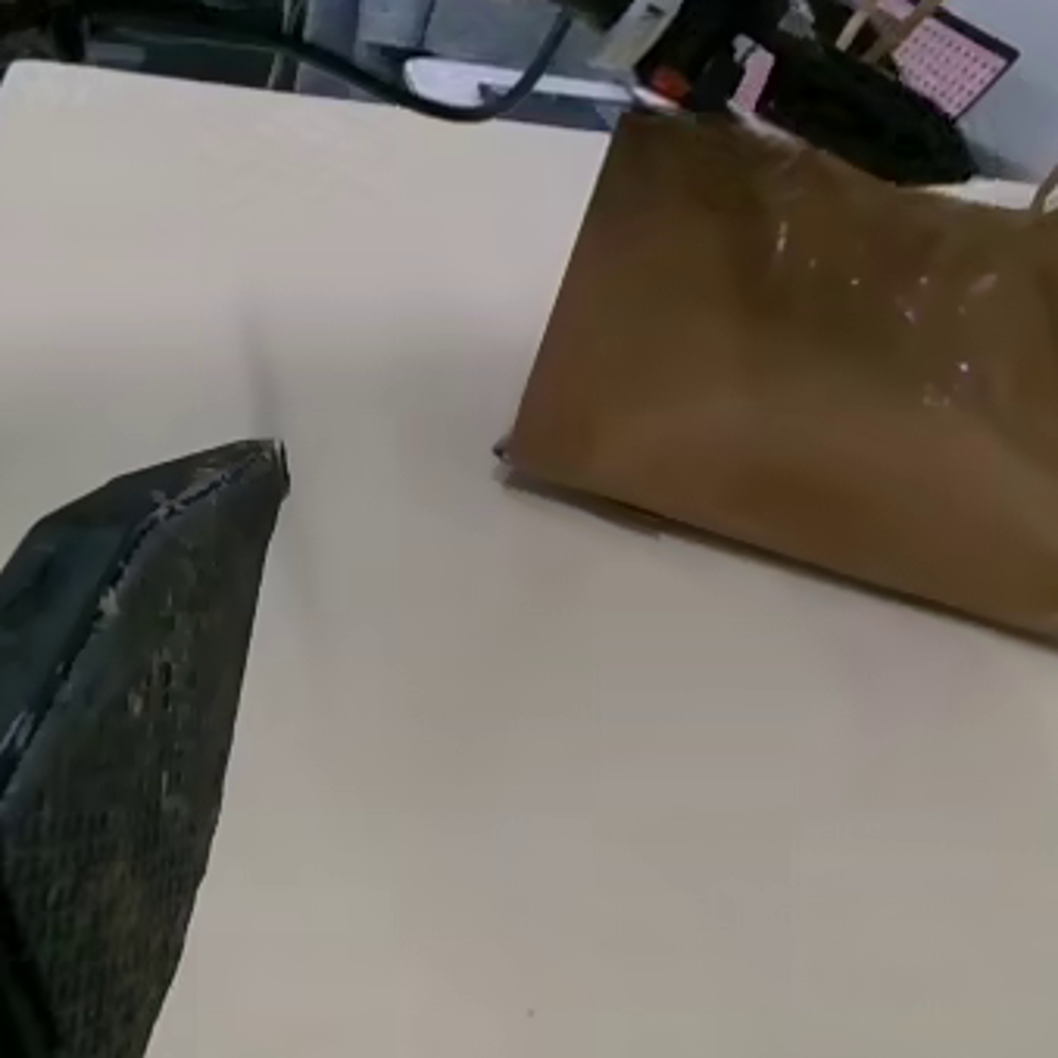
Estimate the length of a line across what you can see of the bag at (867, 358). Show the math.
Actual size ≈ 12.1 cm
Opposite edges: (804, 560), (921, 191)
Size in pixels = √((921 − 804)² + (560 − 191)²) = 387 px
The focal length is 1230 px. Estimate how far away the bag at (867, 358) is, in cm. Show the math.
Distance from the camera = focal length × actual size ÷ size in pixels = 1230 × 12.1 ÷ 387 = 38.5 cm
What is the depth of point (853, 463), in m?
0.383
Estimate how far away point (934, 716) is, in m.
0.347
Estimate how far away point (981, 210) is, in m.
0.378
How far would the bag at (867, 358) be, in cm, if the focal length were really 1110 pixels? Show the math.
Distance from the camera = focal length × actual size ÷ size in pixels = 1110 × 12.1 ÷ 387 = 34.7 cm
